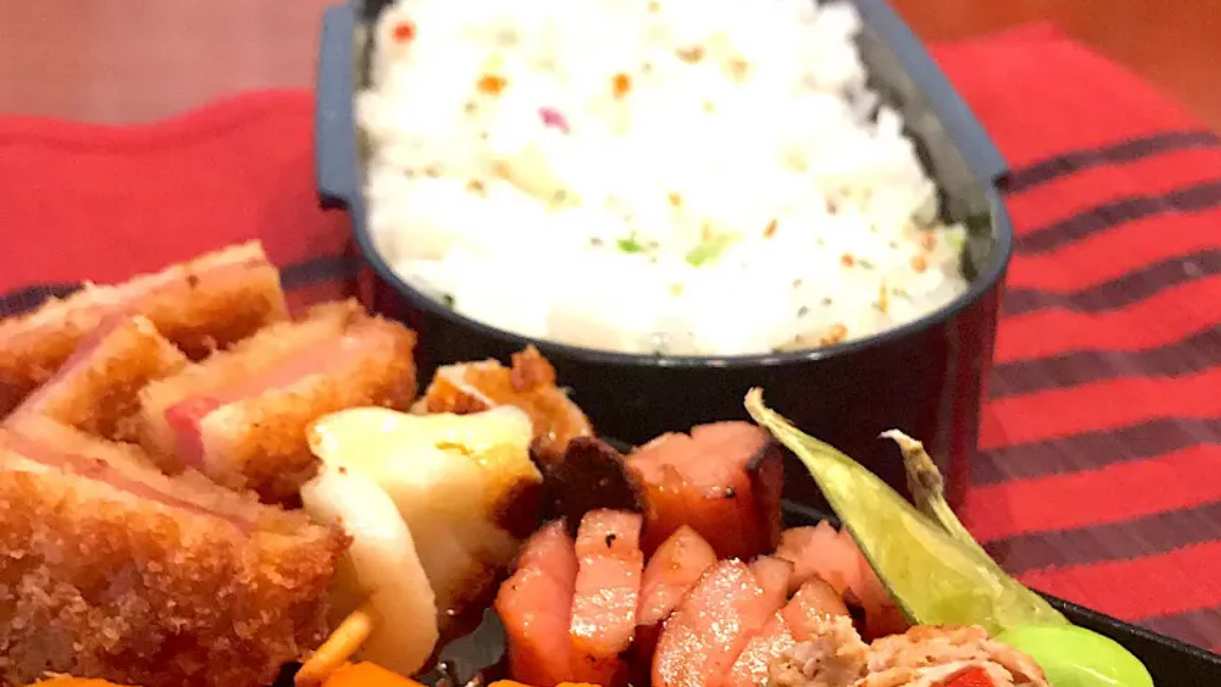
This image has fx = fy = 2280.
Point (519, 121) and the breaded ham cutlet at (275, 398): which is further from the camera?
The farther one is point (519, 121).
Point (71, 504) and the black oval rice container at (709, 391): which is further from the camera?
The farther one is the black oval rice container at (709, 391).
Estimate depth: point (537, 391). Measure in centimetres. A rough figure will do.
Maybe 29 cm.
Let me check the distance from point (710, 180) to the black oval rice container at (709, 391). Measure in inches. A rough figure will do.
About 4 in.
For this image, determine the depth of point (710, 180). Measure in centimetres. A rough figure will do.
40 cm, roughly.
